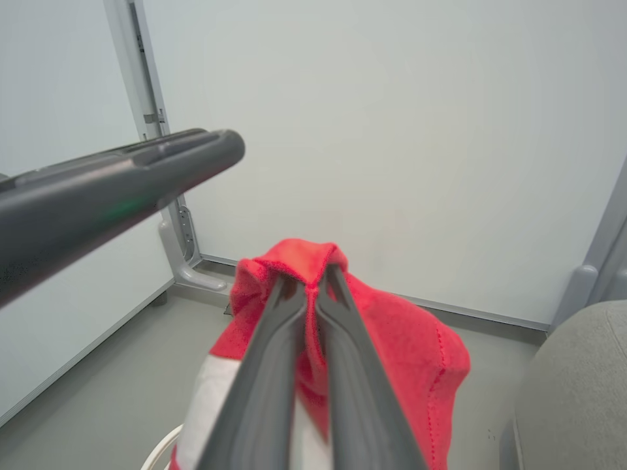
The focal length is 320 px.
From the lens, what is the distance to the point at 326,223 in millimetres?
778

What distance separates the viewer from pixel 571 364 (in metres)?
0.372

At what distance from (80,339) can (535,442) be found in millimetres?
799

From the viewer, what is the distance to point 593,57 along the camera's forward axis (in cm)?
48.6

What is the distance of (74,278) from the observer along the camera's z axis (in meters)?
0.606

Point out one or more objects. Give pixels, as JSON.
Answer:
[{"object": "red fabric", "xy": [404, 340]}]

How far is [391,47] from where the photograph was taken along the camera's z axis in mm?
567

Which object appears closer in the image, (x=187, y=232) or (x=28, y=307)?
(x=28, y=307)

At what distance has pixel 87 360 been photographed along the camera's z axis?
72.9cm

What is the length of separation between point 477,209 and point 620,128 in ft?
0.801

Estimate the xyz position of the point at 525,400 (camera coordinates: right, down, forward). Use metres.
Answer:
(0.300, 0.235, 0.458)

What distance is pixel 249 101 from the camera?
2.297 ft

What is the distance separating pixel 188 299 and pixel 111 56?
63.0cm

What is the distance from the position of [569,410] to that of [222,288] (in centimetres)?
71.3

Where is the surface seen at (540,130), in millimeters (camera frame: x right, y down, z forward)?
(385, -177, 552)

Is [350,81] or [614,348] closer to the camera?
[614,348]

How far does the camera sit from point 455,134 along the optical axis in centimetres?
59.8
